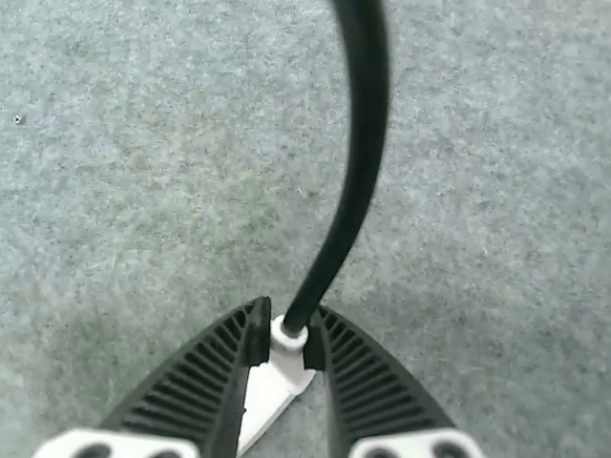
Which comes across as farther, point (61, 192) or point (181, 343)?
point (61, 192)

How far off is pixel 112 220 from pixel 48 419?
9.5 cm

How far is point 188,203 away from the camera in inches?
8.58

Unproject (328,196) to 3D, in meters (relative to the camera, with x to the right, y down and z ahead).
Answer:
(0.007, -0.016, 0.209)

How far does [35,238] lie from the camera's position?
22.3 cm

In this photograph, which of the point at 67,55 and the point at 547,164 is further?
the point at 67,55

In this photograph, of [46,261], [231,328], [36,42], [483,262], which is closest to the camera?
[231,328]

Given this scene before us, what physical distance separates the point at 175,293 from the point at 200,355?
0.378 ft

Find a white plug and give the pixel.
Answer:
(274, 381)

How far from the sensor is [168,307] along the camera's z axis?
0.202 meters

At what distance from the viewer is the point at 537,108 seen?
208 millimetres

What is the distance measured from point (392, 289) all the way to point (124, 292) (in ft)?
0.417

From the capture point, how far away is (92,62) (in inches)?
10.10

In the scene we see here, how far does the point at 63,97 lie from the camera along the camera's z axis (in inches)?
9.89

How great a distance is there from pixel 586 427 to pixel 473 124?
0.138m

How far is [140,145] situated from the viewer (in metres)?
0.233

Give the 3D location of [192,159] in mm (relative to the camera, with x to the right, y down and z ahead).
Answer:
(-64, -36, 226)

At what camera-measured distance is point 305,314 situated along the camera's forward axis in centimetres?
11.3
